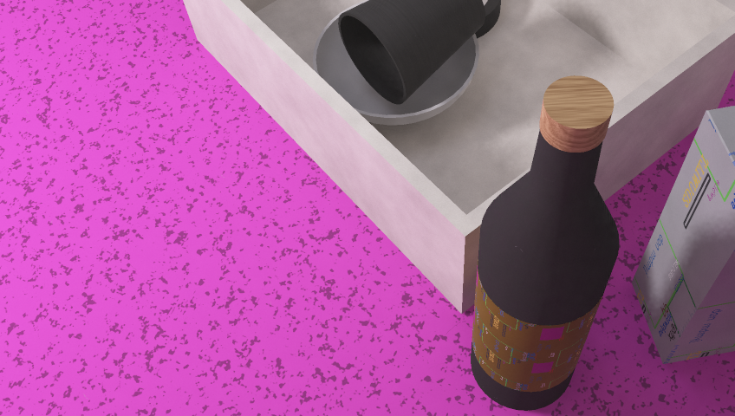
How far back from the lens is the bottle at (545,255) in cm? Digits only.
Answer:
40.8
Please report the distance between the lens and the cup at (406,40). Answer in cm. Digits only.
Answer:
63.8
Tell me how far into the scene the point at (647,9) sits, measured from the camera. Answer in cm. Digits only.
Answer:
68.3
